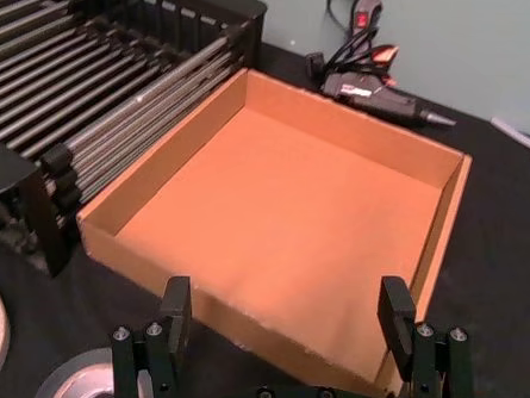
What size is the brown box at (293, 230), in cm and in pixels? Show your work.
True size ≈ 20.2 cm
Edge pixels: (132, 166), (433, 287)
Size in pixels = √((433 − 132)² + (287 − 166)²) = 324 px
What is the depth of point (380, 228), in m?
0.346
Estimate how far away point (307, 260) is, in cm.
31.9
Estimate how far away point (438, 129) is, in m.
0.444
